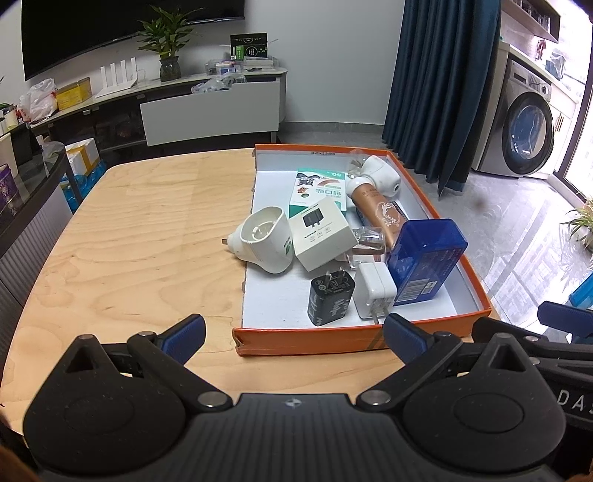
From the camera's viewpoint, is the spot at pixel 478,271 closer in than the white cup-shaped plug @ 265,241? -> no
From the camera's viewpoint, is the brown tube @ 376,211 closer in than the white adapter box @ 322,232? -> no
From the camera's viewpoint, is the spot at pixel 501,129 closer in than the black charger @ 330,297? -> no
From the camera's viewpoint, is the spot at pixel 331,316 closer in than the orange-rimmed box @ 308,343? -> no
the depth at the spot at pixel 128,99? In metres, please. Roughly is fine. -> 0.98
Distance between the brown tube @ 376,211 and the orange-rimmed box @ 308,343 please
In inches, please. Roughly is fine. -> 7
